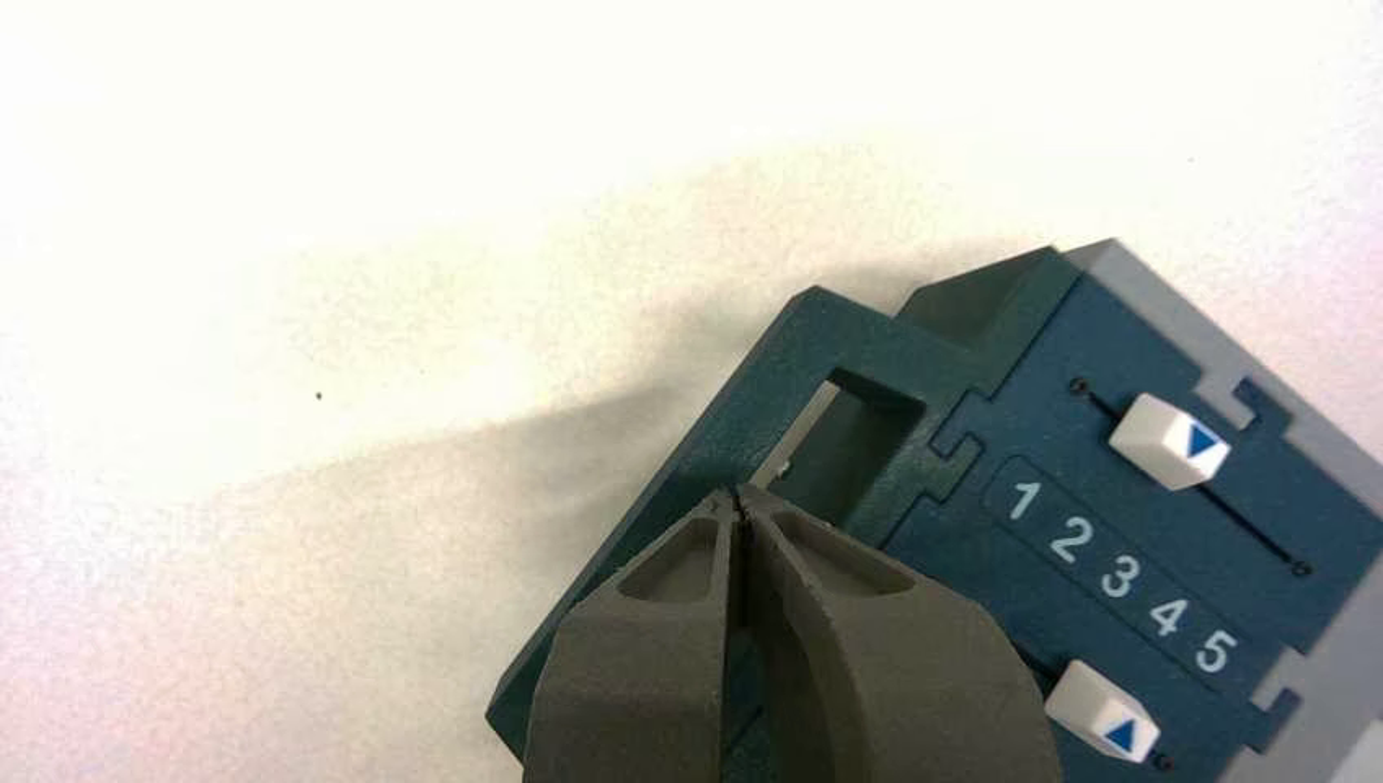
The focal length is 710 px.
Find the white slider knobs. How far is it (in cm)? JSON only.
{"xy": [1170, 441], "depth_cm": 14.4}
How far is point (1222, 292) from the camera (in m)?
0.25
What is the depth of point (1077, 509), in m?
0.16
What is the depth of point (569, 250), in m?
0.23
